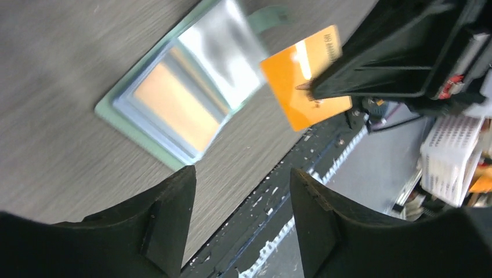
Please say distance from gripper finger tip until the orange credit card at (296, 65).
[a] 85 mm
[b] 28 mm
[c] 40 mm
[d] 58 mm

a

